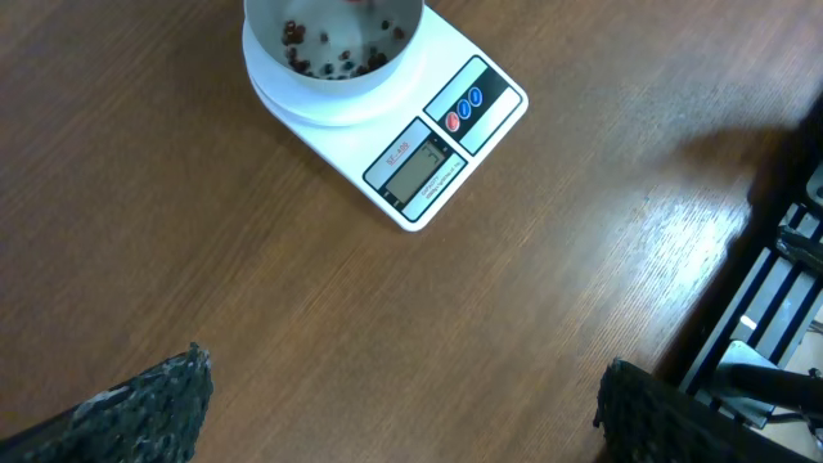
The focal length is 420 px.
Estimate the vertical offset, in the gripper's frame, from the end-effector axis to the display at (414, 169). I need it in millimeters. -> down by 28 millimeters
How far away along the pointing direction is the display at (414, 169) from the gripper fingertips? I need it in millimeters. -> about 247 millimeters
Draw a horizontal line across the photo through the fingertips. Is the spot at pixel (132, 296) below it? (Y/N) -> N
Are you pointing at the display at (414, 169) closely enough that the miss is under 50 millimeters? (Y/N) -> Y
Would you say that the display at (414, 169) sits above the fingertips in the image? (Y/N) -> Y
